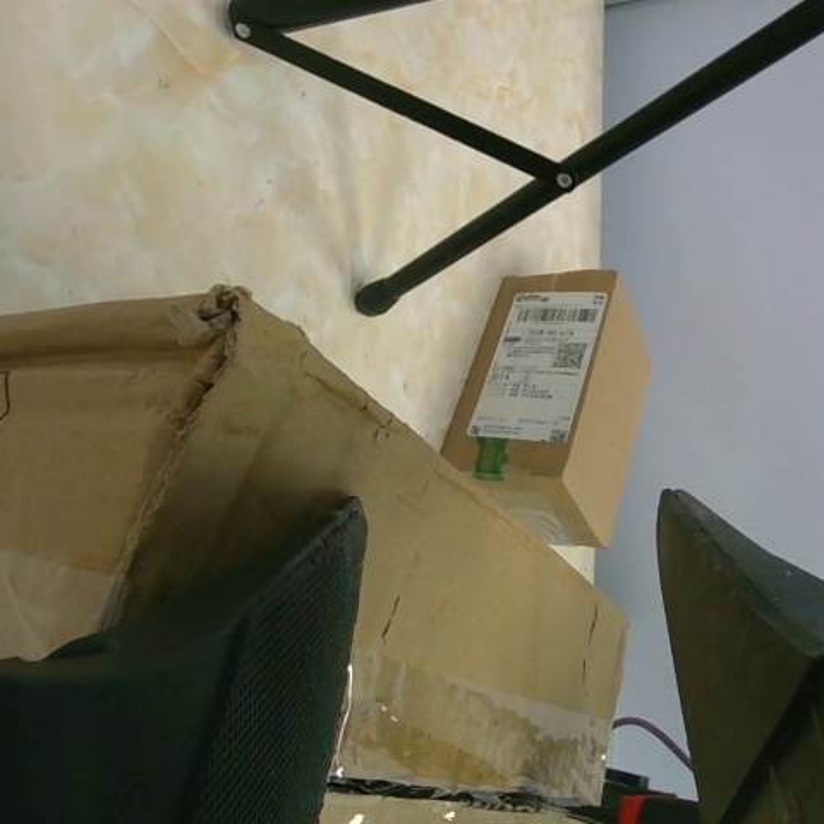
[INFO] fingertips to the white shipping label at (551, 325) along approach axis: 32.2 centimetres
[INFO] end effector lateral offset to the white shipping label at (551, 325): right by 2.9 centimetres
